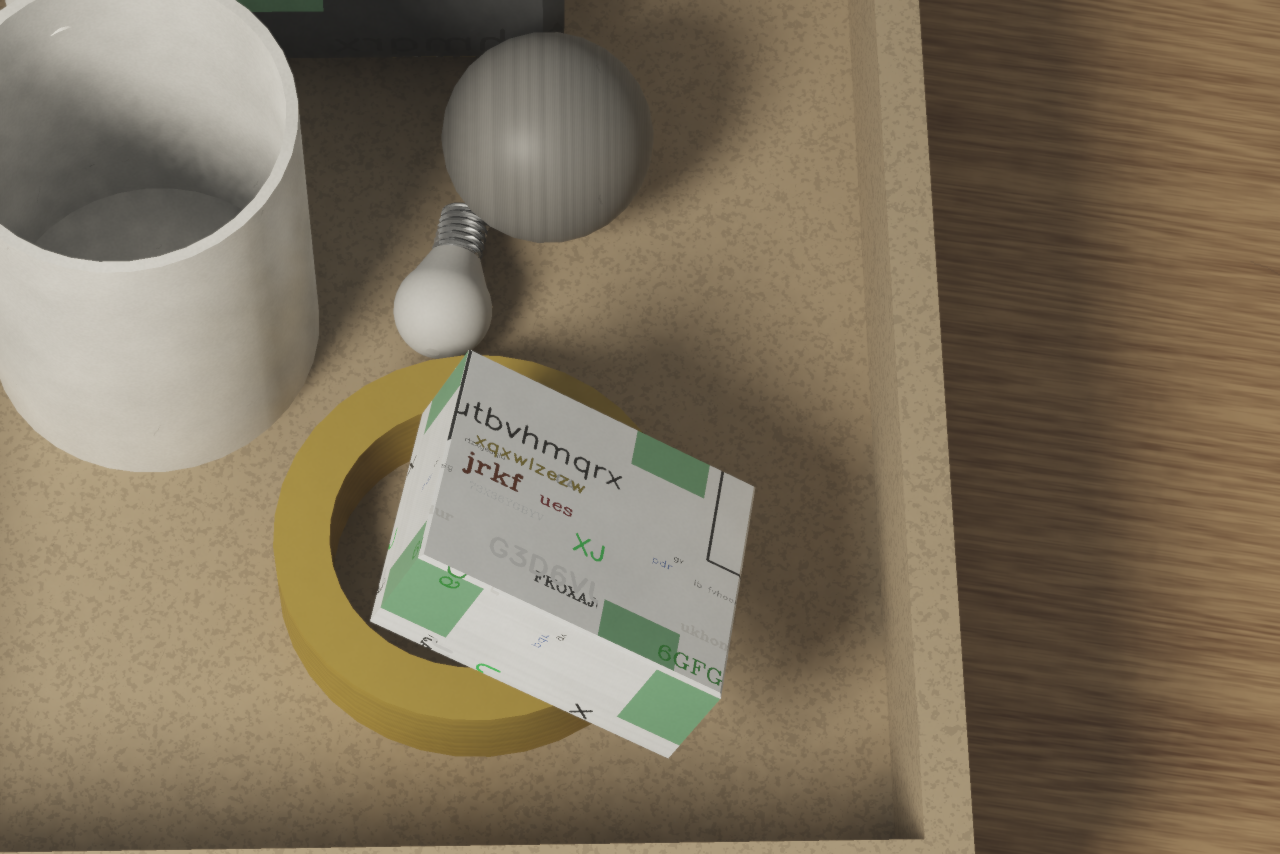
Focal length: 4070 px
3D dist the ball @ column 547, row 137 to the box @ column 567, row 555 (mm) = 131
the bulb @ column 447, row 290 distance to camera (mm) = 1084
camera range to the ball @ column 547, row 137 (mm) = 1066
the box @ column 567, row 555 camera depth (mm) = 990
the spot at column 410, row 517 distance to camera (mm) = 995
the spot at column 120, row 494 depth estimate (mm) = 1083
